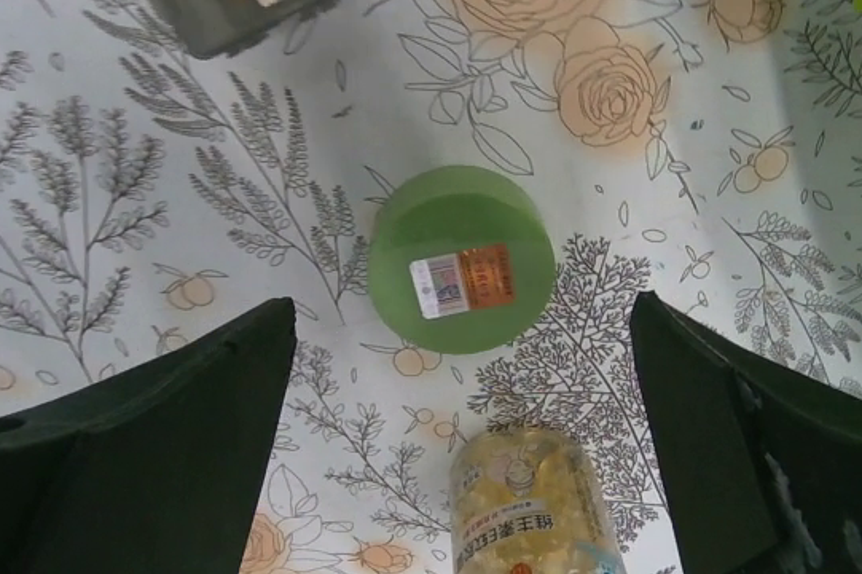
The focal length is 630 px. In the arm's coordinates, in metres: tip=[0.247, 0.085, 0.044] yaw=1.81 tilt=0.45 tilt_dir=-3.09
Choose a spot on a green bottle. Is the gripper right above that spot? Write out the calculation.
Green bottle: pixel (462, 270)
Where the gripper would land: (458, 280)
Offset right in the picture ≈ 0.001 m
Offset up in the picture ≈ 0.003 m
Picture right, in the arm's axes = (cos(yaw), sin(yaw)) = (cos(1.81), sin(1.81)) = (-0.237, 0.972)
Picture up, in the arm's axes = (-sin(yaw), cos(yaw)) = (-0.972, -0.237)
Move = offset right × picture right + offset up × picture up = 0.001 × (-0.237, 0.972) + 0.003 × (-0.972, -0.237) = (-0.003, 0.000) m
Goal = tip + move = (0.247, 0.085) + (-0.003, 0.000) = (0.244, 0.085) m
Length of the move = √((-0.003)² + 0.000²) = 0.003 m
Lined up (within 0.02 m)? 0.003 < 0.02, so yes
